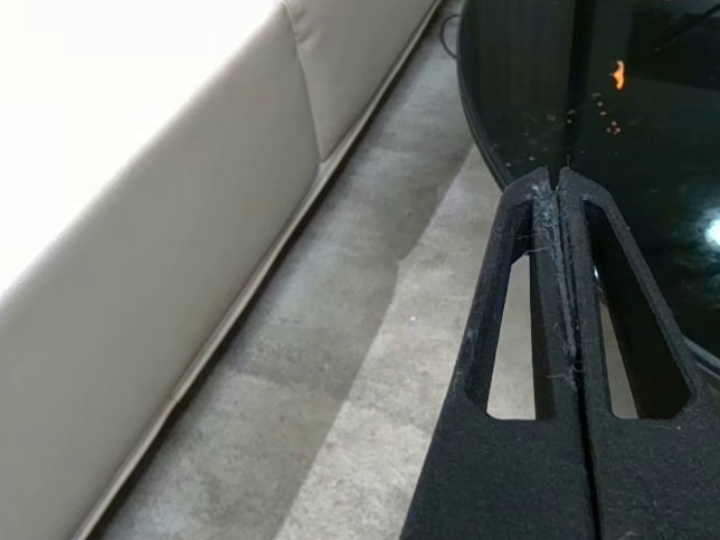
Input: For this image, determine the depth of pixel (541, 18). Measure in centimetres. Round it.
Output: 69 centimetres
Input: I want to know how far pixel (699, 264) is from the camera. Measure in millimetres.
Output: 456 millimetres
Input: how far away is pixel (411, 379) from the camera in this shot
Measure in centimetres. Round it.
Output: 96 centimetres
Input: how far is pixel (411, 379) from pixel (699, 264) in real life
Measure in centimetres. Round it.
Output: 55 centimetres
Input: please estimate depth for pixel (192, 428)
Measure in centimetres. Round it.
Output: 98 centimetres
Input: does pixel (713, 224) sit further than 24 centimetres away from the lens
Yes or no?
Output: Yes
